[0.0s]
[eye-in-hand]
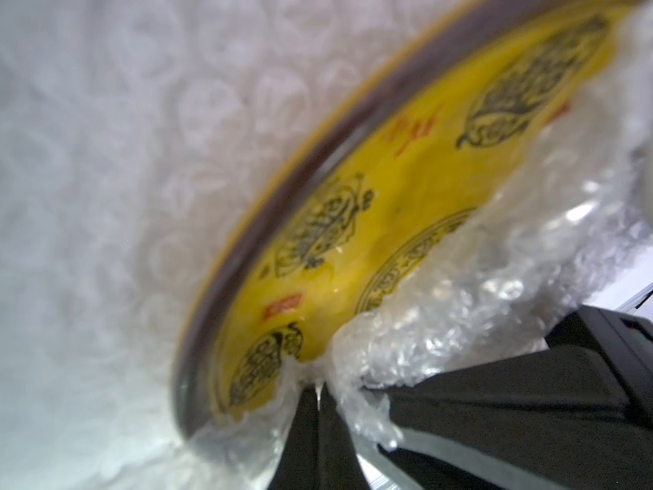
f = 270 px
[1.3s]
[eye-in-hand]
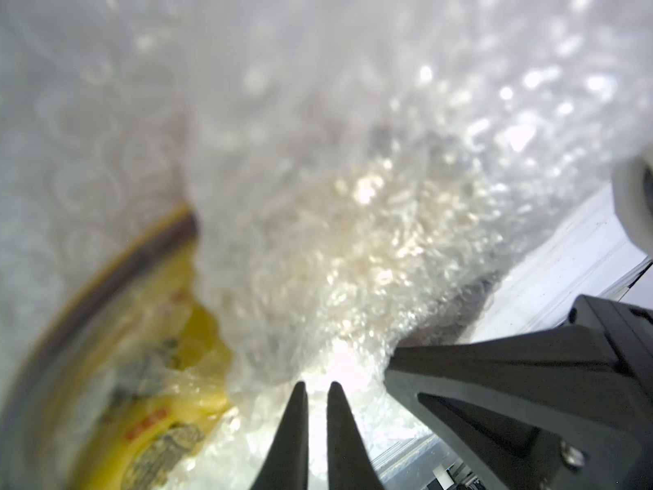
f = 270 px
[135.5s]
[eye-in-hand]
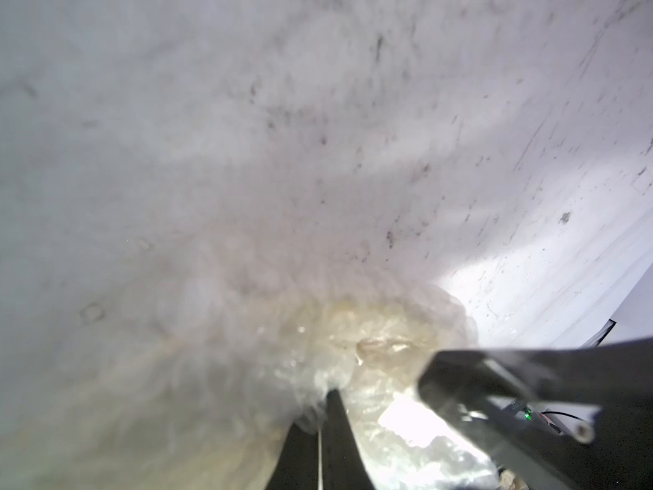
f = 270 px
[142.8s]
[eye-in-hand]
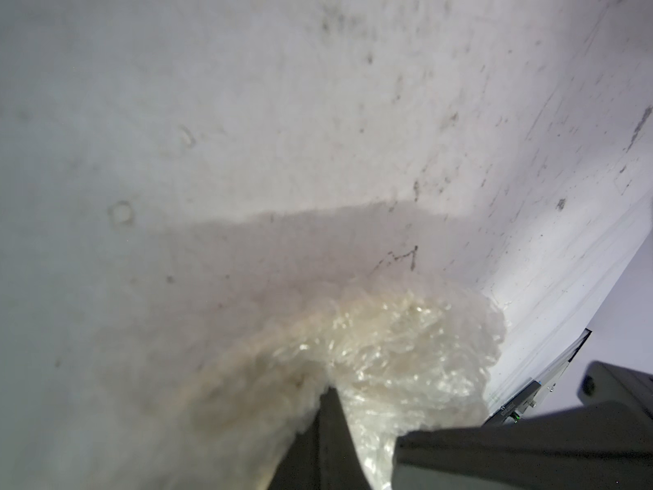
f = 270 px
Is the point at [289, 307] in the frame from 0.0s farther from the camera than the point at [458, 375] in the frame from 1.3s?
no
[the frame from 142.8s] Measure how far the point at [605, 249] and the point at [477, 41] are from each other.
30.1 cm
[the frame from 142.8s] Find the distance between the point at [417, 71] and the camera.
6.5 cm
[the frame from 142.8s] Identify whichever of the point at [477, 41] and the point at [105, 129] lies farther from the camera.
the point at [477, 41]
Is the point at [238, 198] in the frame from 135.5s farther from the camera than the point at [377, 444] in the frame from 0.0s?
no
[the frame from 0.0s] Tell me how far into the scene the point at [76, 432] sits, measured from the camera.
7.1 cm
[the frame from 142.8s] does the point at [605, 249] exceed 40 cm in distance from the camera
no
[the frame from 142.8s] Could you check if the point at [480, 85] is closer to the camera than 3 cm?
no
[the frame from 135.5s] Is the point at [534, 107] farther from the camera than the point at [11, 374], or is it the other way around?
the point at [534, 107]
